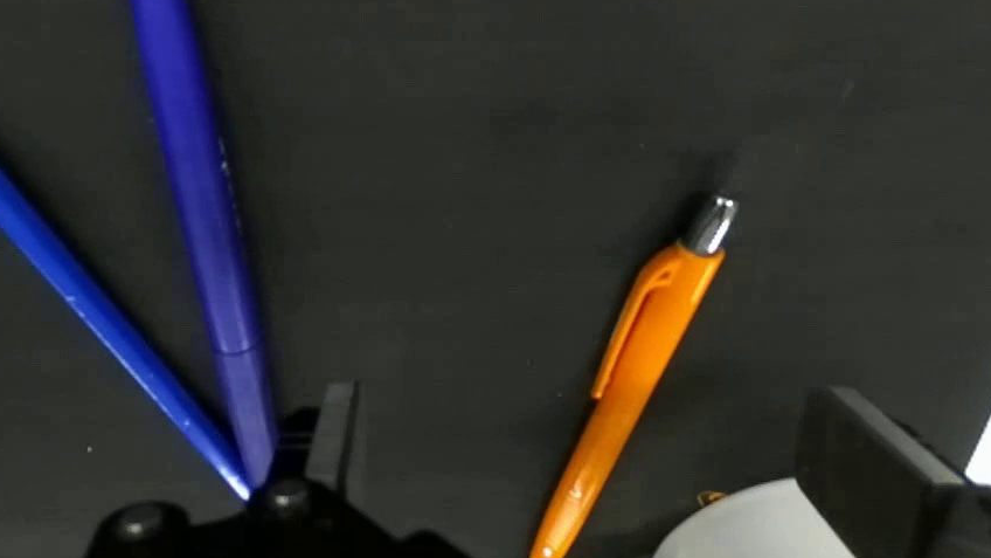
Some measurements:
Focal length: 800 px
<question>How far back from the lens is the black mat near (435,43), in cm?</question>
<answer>14.6 cm</answer>
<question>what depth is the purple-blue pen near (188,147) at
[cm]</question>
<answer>14.6 cm</answer>
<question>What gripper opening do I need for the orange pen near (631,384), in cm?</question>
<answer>1.4 cm</answer>
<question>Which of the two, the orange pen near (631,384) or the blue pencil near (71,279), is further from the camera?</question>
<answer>The orange pen</answer>
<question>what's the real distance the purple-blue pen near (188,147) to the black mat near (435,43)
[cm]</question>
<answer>4.9 cm</answer>
